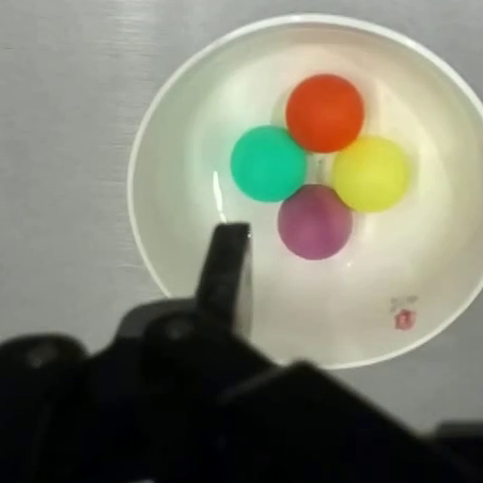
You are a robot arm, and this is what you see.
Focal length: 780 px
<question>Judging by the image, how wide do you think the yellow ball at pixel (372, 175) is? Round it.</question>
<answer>4 centimetres</answer>
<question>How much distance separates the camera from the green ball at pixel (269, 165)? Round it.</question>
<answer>39 centimetres</answer>
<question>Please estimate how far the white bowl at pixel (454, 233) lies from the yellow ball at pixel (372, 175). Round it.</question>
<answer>5 centimetres</answer>
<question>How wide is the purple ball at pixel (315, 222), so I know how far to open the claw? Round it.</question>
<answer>4 centimetres</answer>
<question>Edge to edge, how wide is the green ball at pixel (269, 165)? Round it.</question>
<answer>4 centimetres</answer>
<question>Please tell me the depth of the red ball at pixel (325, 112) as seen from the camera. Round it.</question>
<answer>38 centimetres</answer>
